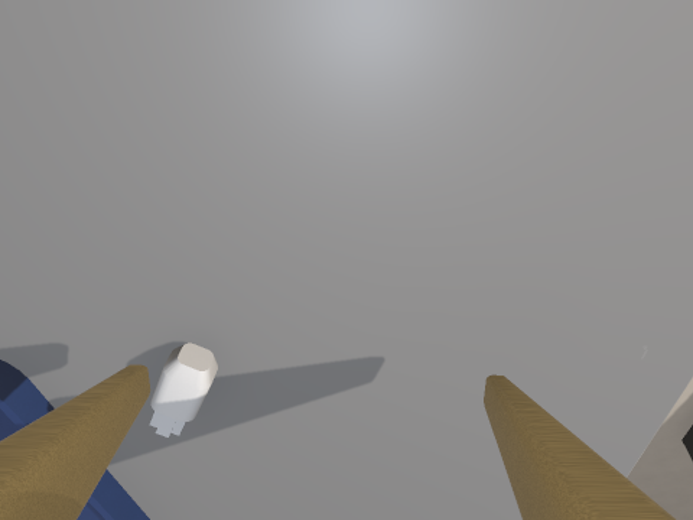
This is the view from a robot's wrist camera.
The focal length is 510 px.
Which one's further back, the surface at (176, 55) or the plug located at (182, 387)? The plug located at (182, 387) is farther.
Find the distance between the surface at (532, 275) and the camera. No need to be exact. Looks like 0.15 meters.
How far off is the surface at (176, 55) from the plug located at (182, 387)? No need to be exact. It comes to 0.10 meters.
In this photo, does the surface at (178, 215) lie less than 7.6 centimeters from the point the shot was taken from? No.
